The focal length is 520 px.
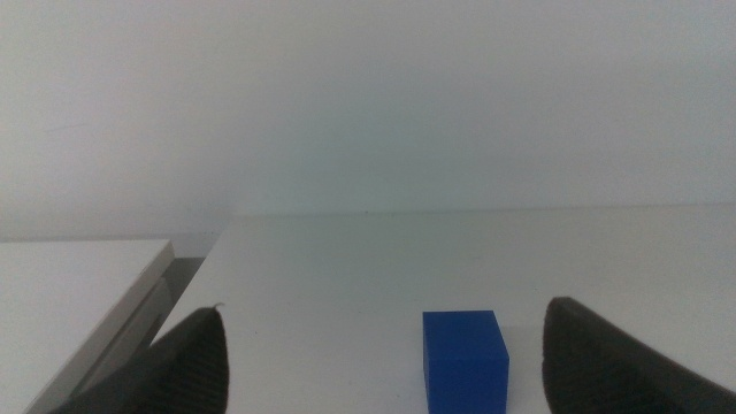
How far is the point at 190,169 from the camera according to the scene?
63.5cm

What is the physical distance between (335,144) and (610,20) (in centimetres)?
32.2

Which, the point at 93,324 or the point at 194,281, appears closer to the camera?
the point at 93,324

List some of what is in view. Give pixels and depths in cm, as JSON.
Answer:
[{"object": "blue cube", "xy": [465, 359], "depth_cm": 31.6}]

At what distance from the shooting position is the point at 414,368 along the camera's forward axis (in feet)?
1.288

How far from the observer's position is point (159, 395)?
0.087 m

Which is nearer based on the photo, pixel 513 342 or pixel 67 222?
pixel 513 342

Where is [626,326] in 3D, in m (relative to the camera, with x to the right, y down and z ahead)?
(0.210, 0.096, 0.424)

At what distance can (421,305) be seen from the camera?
46.7cm

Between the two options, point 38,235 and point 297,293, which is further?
point 38,235

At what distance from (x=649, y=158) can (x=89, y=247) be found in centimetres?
65.3

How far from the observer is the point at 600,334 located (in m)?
0.096

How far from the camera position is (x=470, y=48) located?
56.3cm

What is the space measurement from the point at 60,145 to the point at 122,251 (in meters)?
0.159

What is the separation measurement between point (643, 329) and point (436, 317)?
0.618 ft

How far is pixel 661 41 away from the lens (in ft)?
1.808

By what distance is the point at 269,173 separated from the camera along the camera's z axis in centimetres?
63.2

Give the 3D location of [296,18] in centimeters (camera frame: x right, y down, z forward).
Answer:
(-7.6, -20.1, 55.8)
